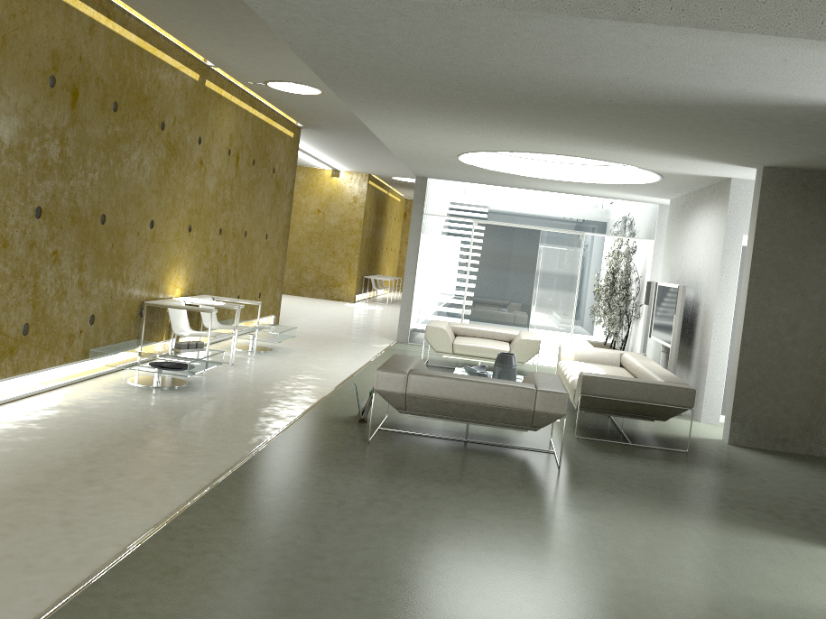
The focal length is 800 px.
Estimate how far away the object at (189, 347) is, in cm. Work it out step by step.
Edges: (174, 347), (205, 344)
Real size ~ 29.9 cm
Size in the image = sqrt((205 - 174)**2 + (347 - 344)**2) = 31 px
Distance from the camera = focal length * real size / size in the image = 800 * 29.9 / 31 = 771.6 cm
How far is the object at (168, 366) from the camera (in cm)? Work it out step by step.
Edges: (148, 363), (188, 366)
Real size ~ 36.5 cm
Size in the image = sqrt((188 - 148)**2 + (366 - 363)**2) = 40 px
Distance from the camera = focal length * real size / size in the image = 800 * 36.5 / 40 = 730.0 cm
